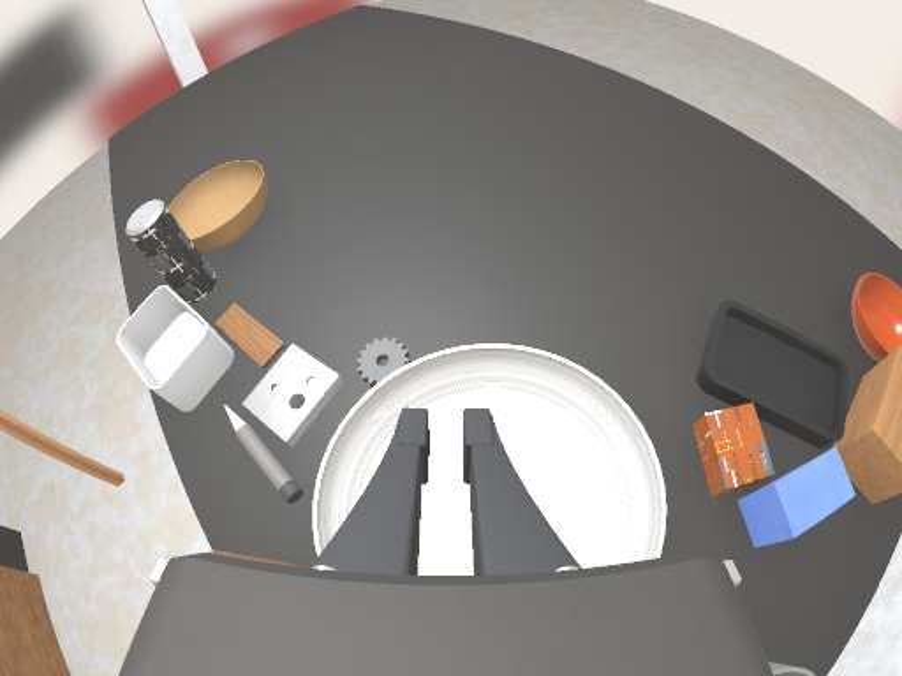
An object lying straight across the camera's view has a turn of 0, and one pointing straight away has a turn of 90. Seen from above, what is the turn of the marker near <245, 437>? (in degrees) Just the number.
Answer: 43
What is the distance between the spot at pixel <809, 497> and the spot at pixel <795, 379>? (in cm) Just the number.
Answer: 14
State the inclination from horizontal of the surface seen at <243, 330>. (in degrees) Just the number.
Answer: 0
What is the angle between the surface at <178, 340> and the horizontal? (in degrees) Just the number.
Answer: 0
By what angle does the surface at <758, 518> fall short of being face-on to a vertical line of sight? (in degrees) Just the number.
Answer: 90
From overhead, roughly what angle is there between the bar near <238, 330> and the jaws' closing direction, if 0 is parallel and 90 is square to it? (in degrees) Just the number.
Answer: 36
